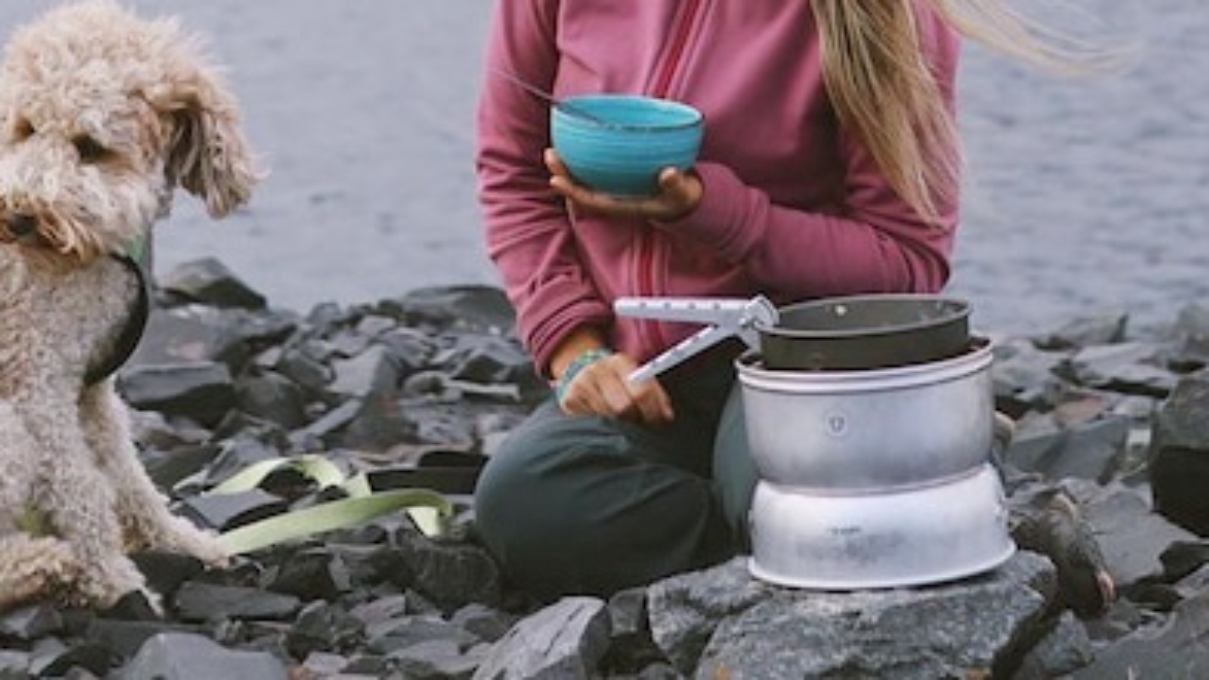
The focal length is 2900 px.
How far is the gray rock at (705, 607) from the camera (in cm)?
545.7
